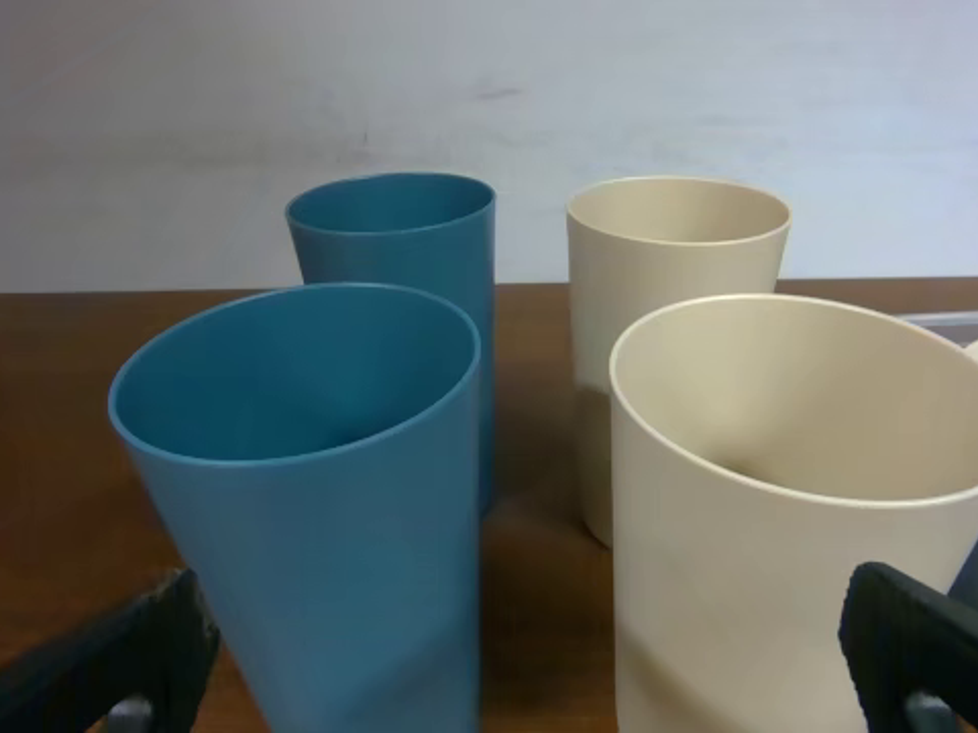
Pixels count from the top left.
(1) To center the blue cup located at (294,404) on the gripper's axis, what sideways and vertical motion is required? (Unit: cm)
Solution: left 7.5 centimeters; down 3.0 centimeters
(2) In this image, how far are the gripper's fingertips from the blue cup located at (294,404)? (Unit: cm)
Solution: 13.7 centimeters
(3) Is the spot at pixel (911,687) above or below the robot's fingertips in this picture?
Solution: below
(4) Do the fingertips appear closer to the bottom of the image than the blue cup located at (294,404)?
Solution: yes
